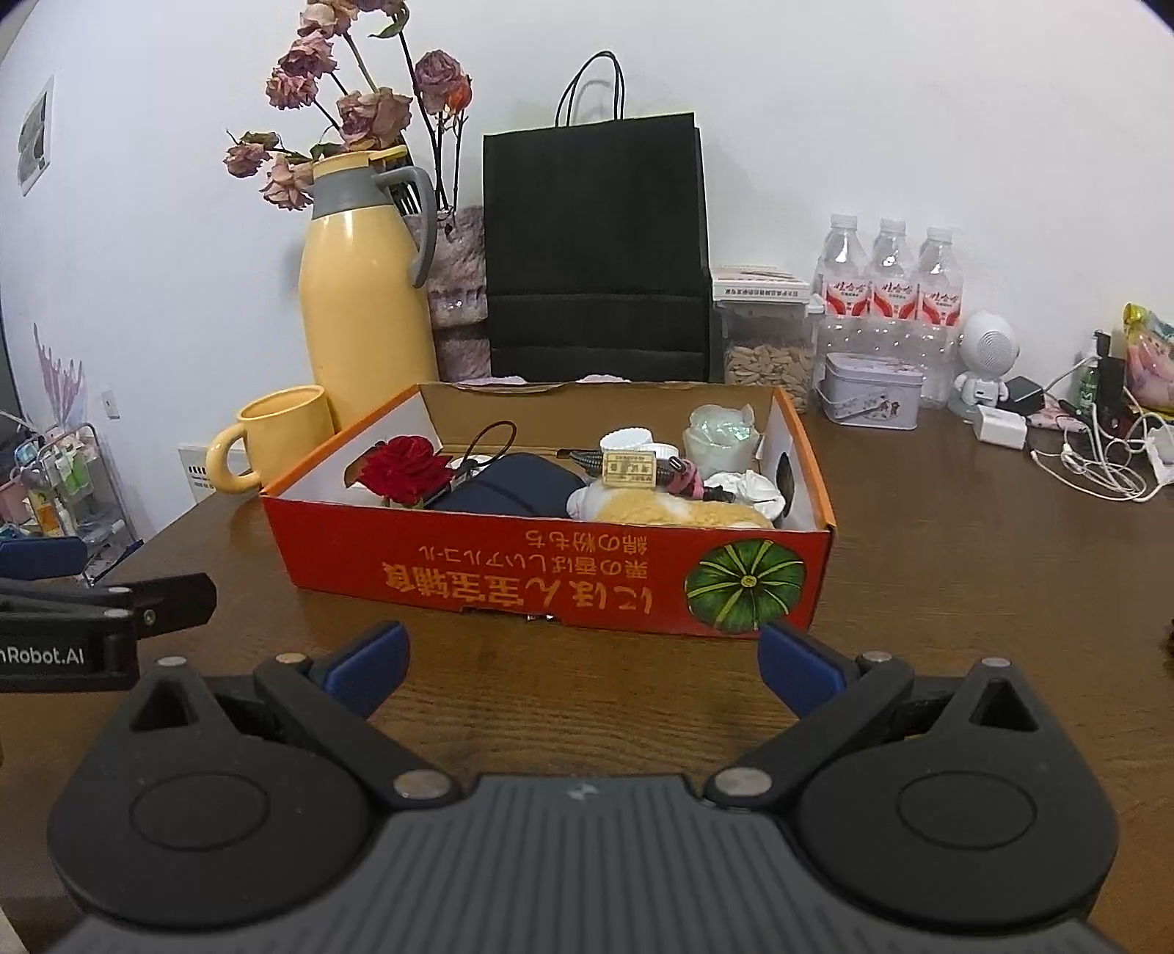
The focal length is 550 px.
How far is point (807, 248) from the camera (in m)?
0.586
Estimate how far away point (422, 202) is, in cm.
45.7
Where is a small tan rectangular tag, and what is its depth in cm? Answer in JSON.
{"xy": [629, 468], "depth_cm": 31.7}
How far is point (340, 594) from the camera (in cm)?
32.3
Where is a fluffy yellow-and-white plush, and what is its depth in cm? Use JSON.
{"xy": [676, 508], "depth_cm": 28.5}
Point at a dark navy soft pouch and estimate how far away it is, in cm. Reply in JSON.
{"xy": [507, 485], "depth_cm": 35.7}
